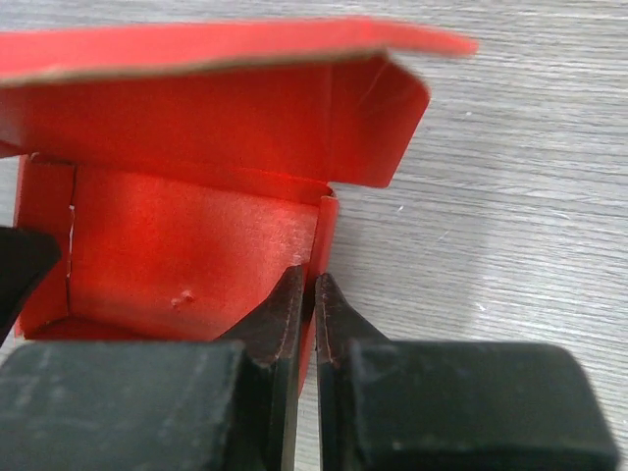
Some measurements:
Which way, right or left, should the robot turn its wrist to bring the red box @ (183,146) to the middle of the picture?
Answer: left
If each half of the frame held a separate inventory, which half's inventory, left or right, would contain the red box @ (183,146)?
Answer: left
